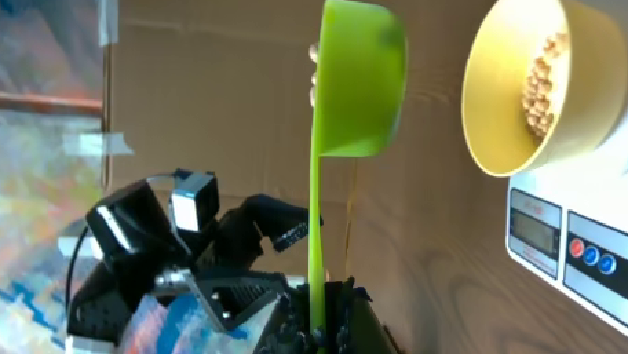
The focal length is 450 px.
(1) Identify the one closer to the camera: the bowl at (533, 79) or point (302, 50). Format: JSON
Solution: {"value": "bowl at (533, 79)"}
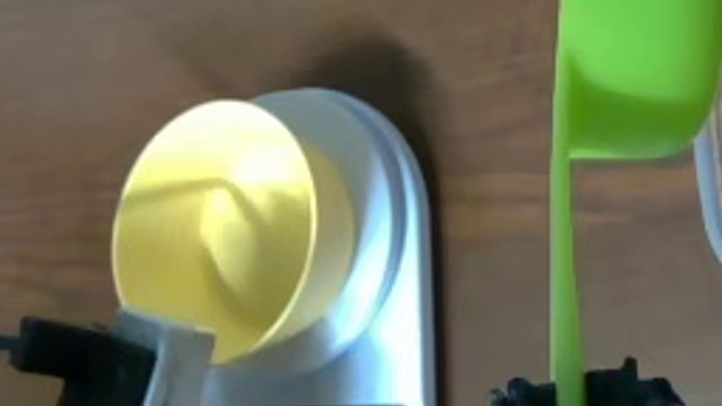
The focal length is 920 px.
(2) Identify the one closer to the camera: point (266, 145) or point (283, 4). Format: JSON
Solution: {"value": "point (266, 145)"}
